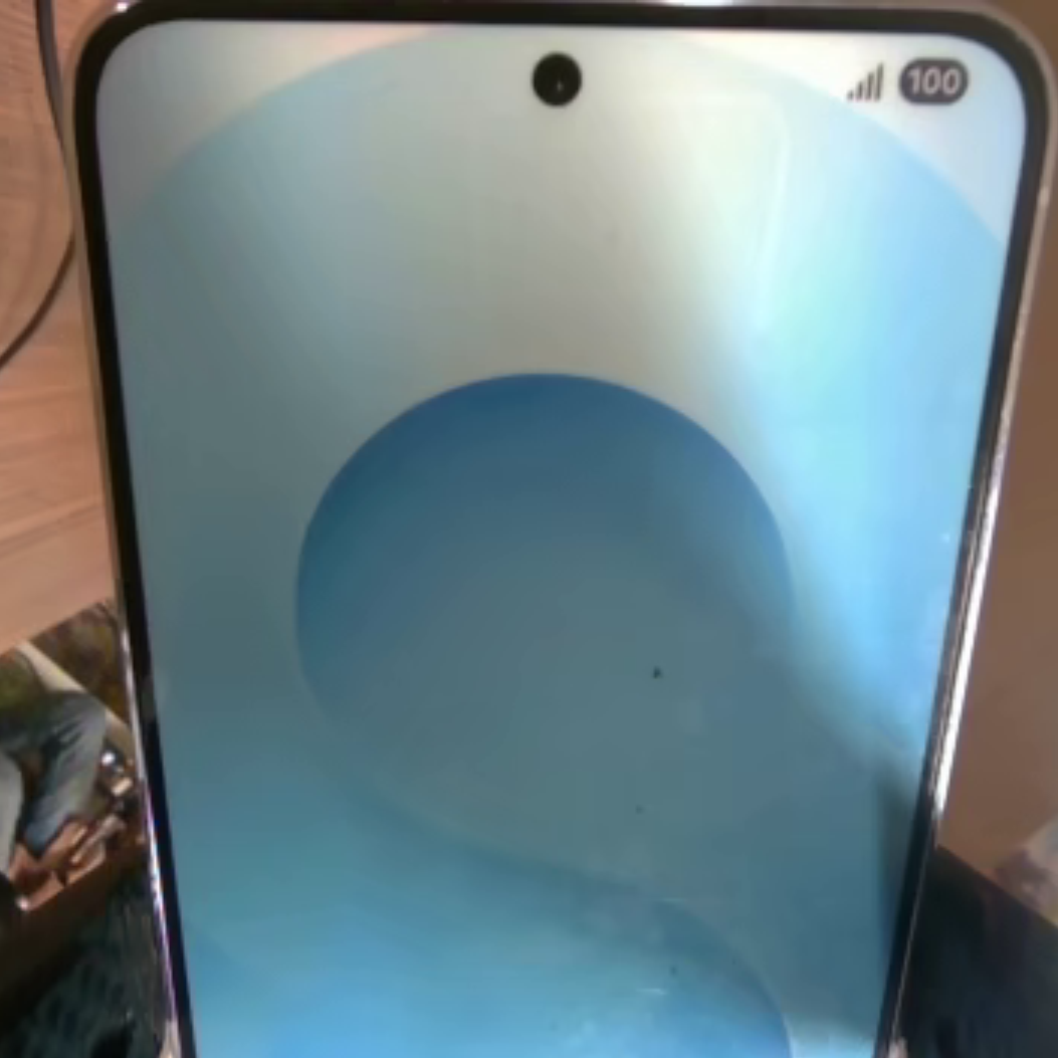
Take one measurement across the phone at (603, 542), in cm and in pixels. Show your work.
Physical span ~ 7.2 cm
Edges: (116, 542), (984, 542)
Span in pixels = 984 - 116 = 868 px
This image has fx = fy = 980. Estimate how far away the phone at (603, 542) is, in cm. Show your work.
Distance from the camera = focal length * physical span / span in pixels = 980 * 7.2 / 868 = 8.1 cm
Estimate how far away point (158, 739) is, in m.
0.085
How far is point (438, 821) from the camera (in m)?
0.089
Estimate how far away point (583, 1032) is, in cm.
9.5
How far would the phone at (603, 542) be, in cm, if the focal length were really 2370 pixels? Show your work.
Distance from the camera = focal length * physical span / span in pixels = 2370 * 7.2 / 868 = 19.7 cm
